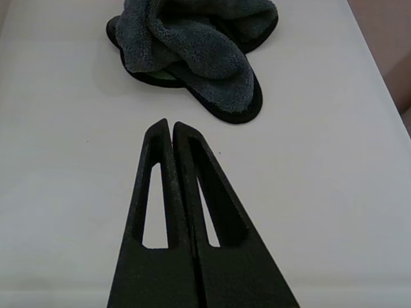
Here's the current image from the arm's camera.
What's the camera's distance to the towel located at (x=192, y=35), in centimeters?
It's roughly 30.7cm from the lens.

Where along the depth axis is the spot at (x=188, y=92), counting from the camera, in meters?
0.357m from the camera.

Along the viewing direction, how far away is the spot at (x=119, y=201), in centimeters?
27.9cm from the camera.

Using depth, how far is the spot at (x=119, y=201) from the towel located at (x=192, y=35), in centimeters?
About 14.9cm, straight-line.

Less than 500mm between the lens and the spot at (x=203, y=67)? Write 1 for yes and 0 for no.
1

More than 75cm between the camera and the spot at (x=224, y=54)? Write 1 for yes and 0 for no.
0

